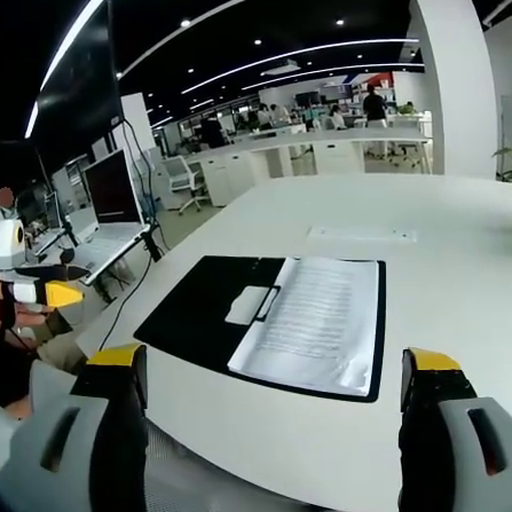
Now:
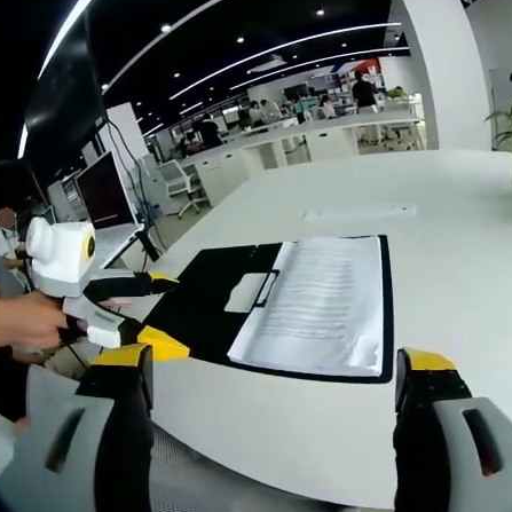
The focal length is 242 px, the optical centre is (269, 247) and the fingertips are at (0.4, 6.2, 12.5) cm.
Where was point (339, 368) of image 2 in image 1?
[331, 386]
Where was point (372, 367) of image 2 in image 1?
[361, 388]
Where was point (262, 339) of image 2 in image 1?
[261, 353]
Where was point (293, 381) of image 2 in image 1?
[289, 395]
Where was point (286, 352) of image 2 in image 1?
[283, 367]
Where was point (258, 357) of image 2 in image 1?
[256, 370]
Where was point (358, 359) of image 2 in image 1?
[349, 379]
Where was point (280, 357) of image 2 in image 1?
[277, 372]
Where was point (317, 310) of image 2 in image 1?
[314, 330]
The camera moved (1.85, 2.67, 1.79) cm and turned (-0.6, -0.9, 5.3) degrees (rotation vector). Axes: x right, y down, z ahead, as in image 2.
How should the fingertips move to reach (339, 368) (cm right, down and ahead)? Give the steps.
Match in image 1: (331, 386)
Lens distortion: too large to triangulate
Estimated depth ≈ 25.8 cm
Right of the camera ≈ 8.4 cm
Down from the camera ≈ 14.6 cm
Offset = (right, down, depth) - fingertips = (8.4, 14.6, 25.8) - (0.4, 6.2, 12.5) = (8.0, 8.4, 13.3) cm
Between the fingers? no
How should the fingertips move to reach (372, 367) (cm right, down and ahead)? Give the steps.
Match in image 1: (361, 388)
Lens distortion: too large to triangulate
Estimated depth ≈ 23.9 cm
Right of the camera ≈ 12.0 cm
Down from the camera ≈ 14.0 cm
Offset = (right, down, depth) - fingertips = (12.0, 14.0, 23.9) - (0.4, 6.2, 12.5) = (11.6, 7.8, 11.4) cm
Between the fingers? no
